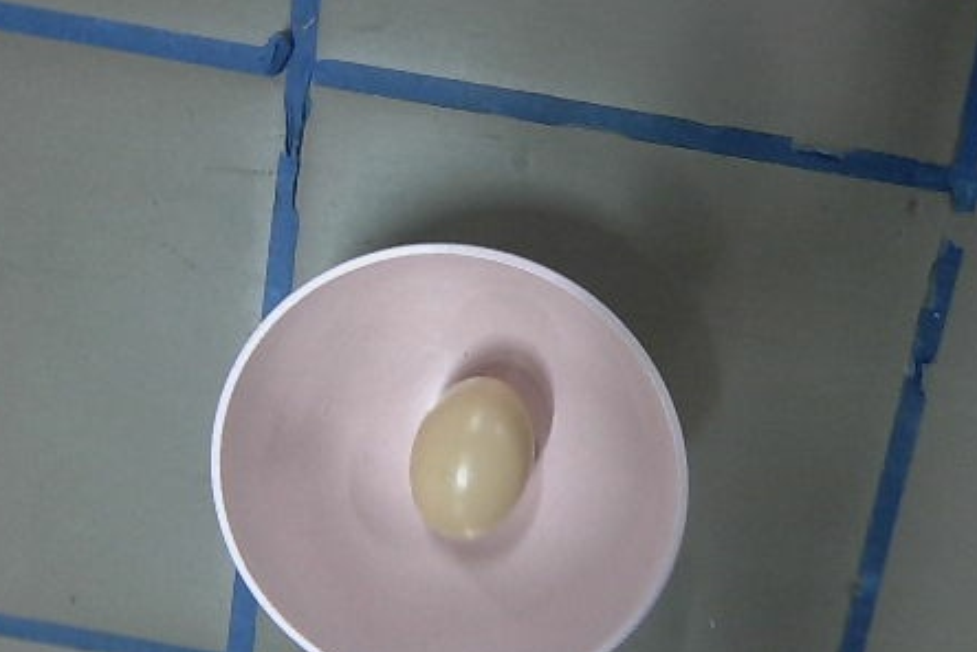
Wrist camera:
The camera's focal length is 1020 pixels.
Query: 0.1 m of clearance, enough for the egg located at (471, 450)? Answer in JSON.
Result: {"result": true}
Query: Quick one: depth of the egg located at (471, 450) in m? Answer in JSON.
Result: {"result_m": 0.35}
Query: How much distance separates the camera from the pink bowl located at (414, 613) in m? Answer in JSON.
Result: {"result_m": 0.36}
